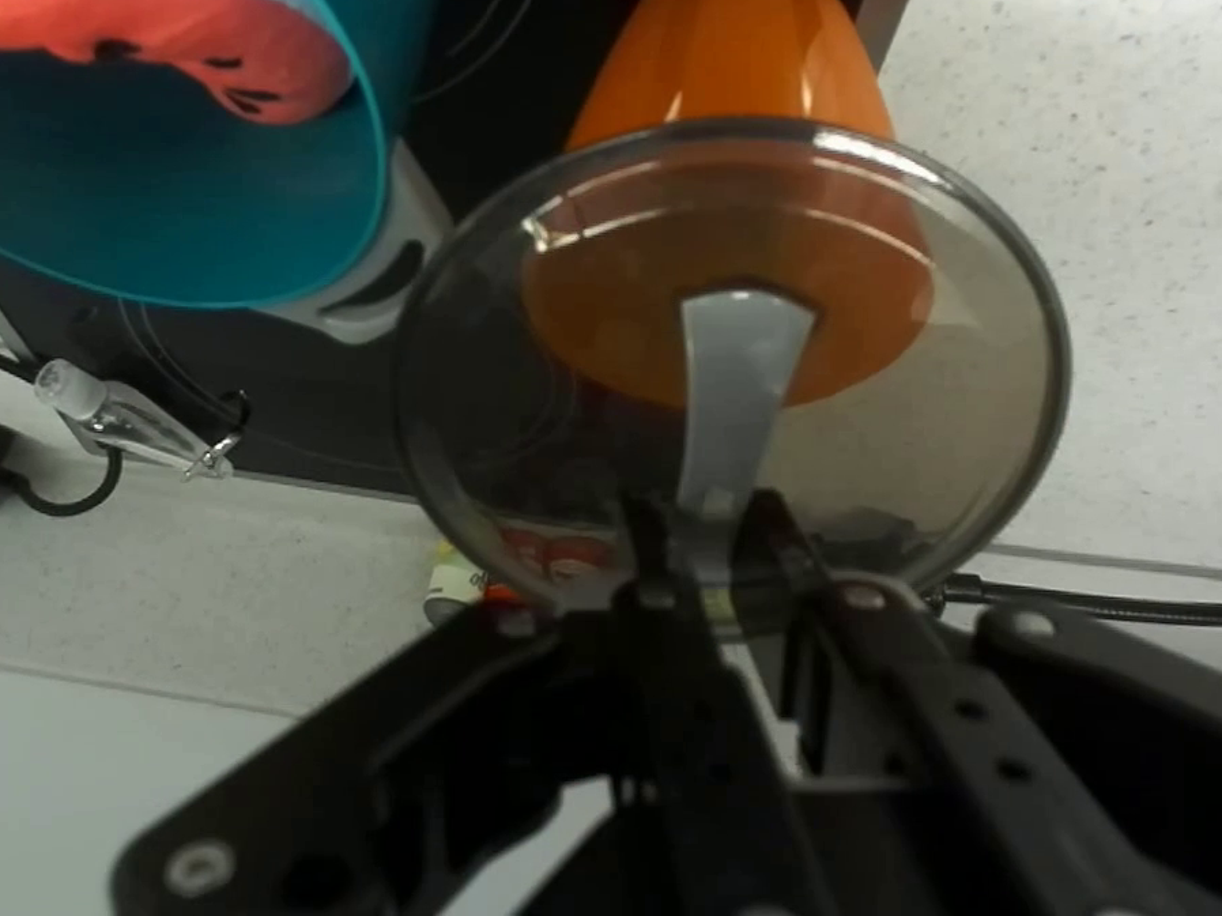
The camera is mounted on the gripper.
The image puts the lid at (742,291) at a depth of 13 centimeters.
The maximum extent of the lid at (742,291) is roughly 10 centimeters.
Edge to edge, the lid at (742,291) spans 6 centimeters.
